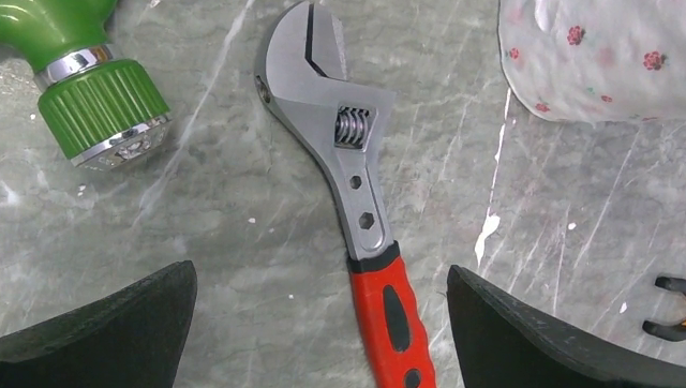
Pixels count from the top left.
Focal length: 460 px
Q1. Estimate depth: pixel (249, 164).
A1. Approximately 8.4 in

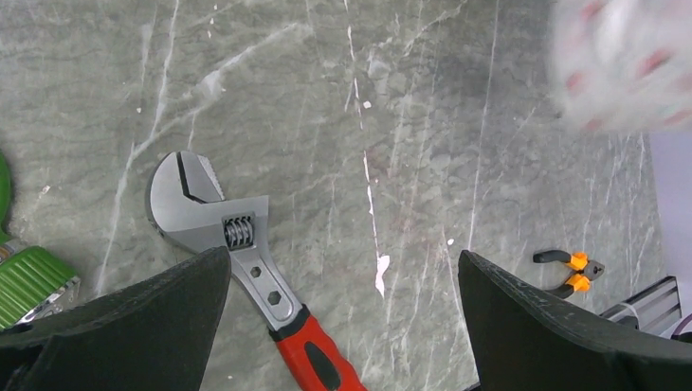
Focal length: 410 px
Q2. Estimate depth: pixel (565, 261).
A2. Approximately 18.0 in

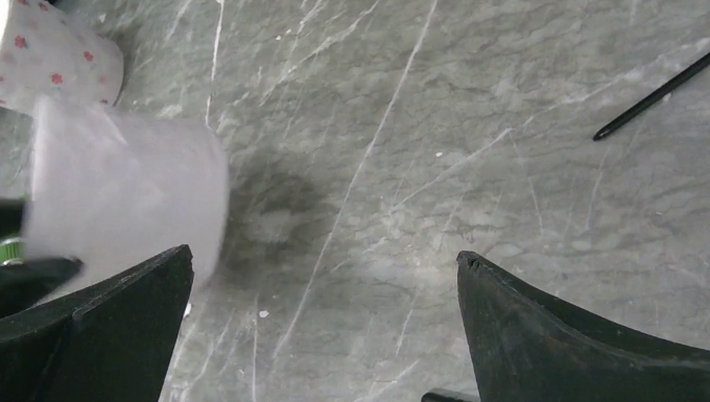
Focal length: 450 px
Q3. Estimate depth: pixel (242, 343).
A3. Approximately 13.4 in

